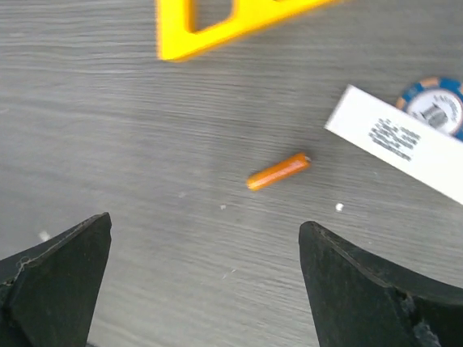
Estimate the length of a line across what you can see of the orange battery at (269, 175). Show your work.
Real span ≈ 4.3 cm
Edges: (248, 186), (307, 158)
Apparent span = √((307 − 248)² + (186 − 158)²) = 65 px
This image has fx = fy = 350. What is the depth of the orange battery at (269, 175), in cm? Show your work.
Distance from the camera = focal length × real span / apparent span = 350 × 4.3 / 65 = 23.2 cm
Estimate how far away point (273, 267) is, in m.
0.252
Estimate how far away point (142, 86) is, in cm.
26.6
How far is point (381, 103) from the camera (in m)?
0.199
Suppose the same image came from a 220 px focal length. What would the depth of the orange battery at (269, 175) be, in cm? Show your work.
Distance from the camera = focal length × real span / apparent span = 220 × 4.3 / 65 = 14.6 cm
